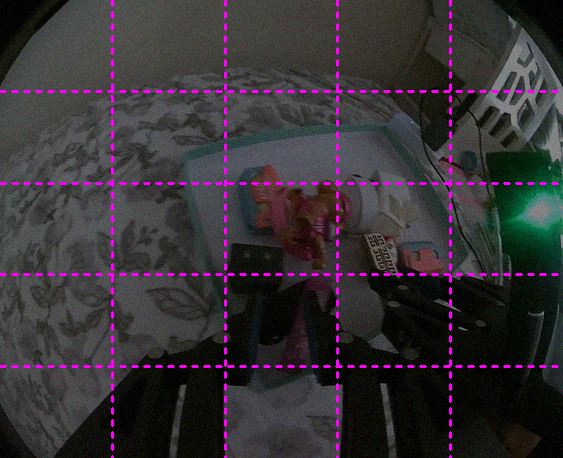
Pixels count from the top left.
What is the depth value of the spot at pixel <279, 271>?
0.145 m
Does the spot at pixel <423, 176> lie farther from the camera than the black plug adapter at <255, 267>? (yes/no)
yes
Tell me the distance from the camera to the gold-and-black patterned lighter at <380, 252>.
0.183 m
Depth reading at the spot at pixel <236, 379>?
0.067 m
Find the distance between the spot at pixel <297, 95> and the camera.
0.318 m
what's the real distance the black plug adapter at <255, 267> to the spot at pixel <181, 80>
0.408 m
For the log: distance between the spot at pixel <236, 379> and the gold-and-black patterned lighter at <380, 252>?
0.163 m
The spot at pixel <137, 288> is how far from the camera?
0.171 m
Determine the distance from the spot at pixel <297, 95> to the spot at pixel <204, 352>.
0.393 m
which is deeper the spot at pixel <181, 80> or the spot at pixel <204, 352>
the spot at pixel <181, 80>
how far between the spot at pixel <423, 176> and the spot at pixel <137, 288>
0.378 m
